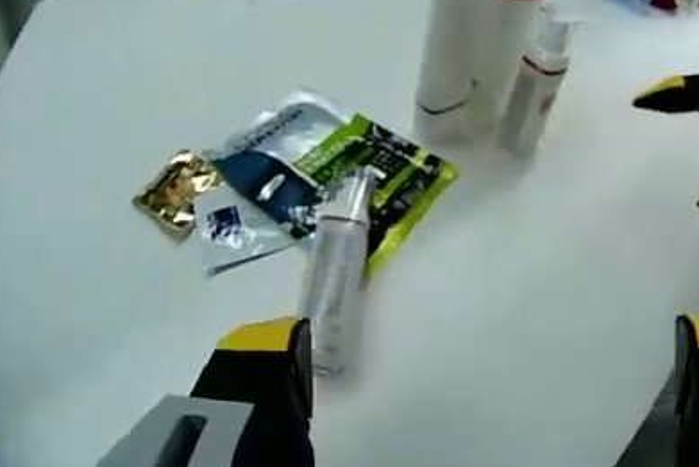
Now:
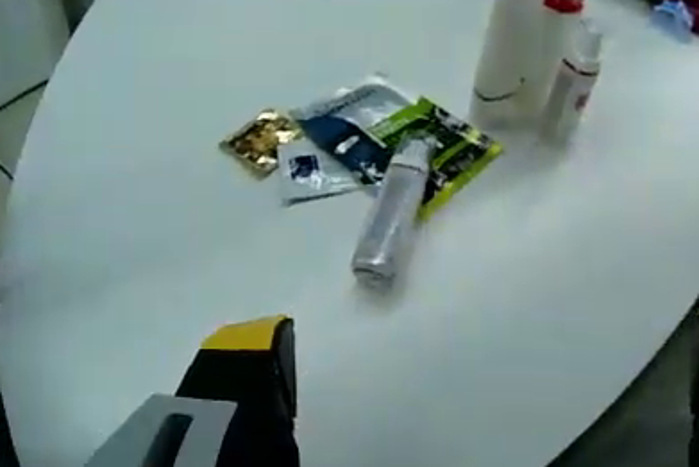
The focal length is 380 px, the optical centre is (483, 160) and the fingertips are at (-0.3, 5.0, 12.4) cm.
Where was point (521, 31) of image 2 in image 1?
[468, 24]
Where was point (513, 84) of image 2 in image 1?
[464, 91]
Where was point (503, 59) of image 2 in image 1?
[449, 61]
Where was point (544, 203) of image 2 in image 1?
[508, 231]
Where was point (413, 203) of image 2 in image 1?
[354, 262]
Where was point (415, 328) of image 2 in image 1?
[374, 407]
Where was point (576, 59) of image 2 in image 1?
[538, 56]
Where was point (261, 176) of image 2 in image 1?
[179, 239]
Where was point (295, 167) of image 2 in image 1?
[215, 224]
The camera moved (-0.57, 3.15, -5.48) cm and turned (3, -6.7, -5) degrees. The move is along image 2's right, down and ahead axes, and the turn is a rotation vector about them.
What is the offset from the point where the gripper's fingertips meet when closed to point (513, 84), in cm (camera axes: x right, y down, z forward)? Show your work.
Same point in image 1: (464, 91)
Lens distortion: small
With the camera's turn undone = (464, 91) rotated by (-3, 6.7, 5) degrees = (514, 112)
Disparity in y = 112 - 84 = 28 px
Pixels from centre = 112 - 160 = -48 px
Depth = (focal length · move down - pixels from centre · move ahead) / disparity = (380 · 3.15 - (-48) · (-5.48)) / 28 = (1197 - 263.04) / 28 = 933.96 / 28 = 33.4 cm
Right of the camera ≈ 2.8 cm
Down from the camera ≈ -6.7 cm
Offset = (right, down, depth) - fingertips = (2.8, -6.7, 33.4) - (-0.3, 5.0, 12.4) = (3.1, -11.7, 21.0) cm
Would closing now pinch that exact spot? no
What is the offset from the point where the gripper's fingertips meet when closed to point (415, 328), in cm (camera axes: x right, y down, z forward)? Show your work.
Same point in image 1: (374, 407)
Lens distortion: too large to triangulate
Depth ≈ 20.5 cm
Right of the camera ≈ -4.0 cm
Down from the camera ≈ 9.9 cm
Offset = (right, down, depth) - fingertips = (-4.0, 9.9, 20.5) - (-0.3, 5.0, 12.4) = (-3.7, 4.9, 8.1) cm
Would closing now pinch that exact spot? no
